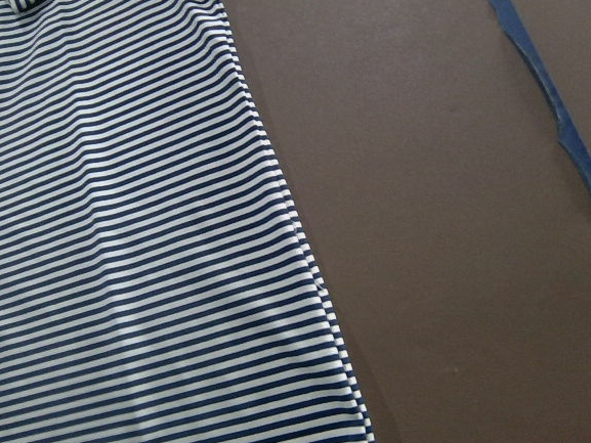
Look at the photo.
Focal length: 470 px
Query: How far away from the viewer does point column 251, row 10 sit? (in cm) Answer in JSON.
Result: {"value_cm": 28.3}
Query: please estimate depth for point column 481, row 208
(in cm) Answer in JSON.
Result: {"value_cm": 23.0}
Query: Given point column 512, row 302 and point column 253, row 106, return the one farther from the camera. Answer in JSON.
Result: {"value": "point column 253, row 106"}
